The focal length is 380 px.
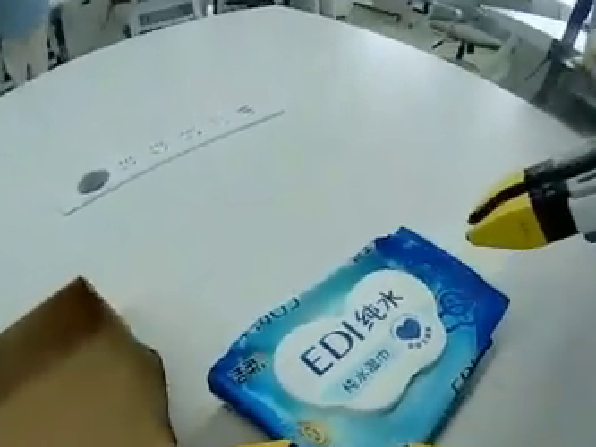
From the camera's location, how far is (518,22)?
152.2 cm

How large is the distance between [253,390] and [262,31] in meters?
0.782

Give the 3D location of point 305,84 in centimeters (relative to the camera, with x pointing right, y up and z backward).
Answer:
(0.6, 21.1, -54.7)

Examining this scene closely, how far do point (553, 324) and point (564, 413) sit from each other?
82 mm

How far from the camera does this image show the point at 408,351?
0.196 meters

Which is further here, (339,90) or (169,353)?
(339,90)

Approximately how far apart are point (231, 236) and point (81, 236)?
0.499 ft

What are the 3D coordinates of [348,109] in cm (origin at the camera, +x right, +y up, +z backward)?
(6.4, 15.4, -49.2)

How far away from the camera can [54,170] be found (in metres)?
0.398

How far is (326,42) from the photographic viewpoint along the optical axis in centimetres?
71.9

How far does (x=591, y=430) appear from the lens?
186 millimetres

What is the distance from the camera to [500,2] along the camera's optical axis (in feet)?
10.024

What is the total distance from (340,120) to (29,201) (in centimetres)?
39.5

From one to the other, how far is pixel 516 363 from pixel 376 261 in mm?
134

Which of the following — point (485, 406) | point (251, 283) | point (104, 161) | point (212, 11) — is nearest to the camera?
point (485, 406)

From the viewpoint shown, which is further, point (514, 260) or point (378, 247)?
point (514, 260)

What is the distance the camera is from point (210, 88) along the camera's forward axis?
537mm

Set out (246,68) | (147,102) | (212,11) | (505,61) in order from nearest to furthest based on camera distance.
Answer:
1. (147,102)
2. (246,68)
3. (505,61)
4. (212,11)

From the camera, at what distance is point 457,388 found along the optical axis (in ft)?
0.595

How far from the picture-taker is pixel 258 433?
20.3cm

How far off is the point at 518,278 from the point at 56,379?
14.68 inches

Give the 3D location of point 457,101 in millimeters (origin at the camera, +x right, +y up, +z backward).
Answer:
(248, 205, -549)

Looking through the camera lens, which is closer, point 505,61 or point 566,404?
point 566,404
